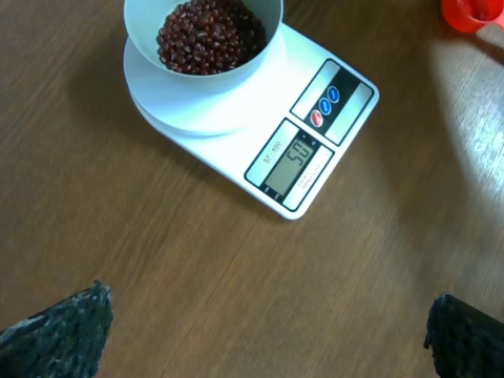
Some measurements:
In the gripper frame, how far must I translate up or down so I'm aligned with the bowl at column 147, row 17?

up: 77 mm

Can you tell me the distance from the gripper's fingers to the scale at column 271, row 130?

226 mm

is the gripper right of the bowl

yes

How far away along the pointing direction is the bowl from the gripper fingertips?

238 mm

